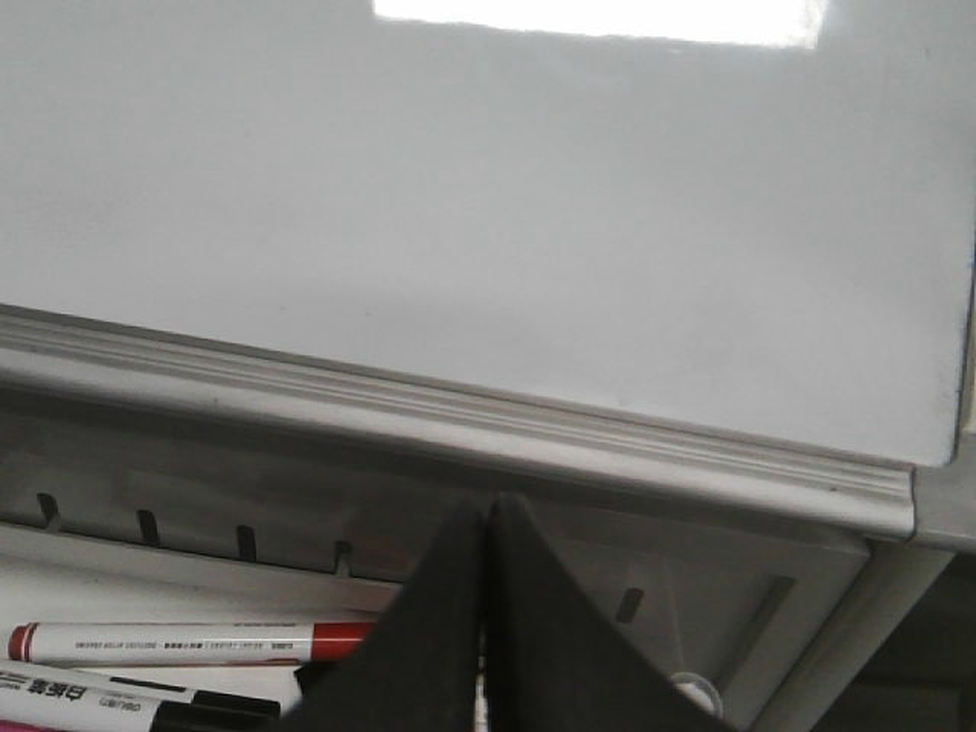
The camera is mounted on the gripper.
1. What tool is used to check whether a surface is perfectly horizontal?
A spirit level.
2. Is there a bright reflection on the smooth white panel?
Yes, there is.
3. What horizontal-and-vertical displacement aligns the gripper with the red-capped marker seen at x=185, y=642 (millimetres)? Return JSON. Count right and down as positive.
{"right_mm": -116, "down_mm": 133}
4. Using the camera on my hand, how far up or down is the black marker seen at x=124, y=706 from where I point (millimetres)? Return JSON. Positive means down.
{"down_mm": 143}
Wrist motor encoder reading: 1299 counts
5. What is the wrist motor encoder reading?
The wrist motor encoder reads 1299 counts.
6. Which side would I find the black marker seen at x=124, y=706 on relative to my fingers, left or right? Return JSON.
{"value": "left"}
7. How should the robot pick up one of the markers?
Grip it gently around the middle of its barrel and lift it straight up.
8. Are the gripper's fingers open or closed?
The gripper looks closed, with its dark fingers meeting in the middle.
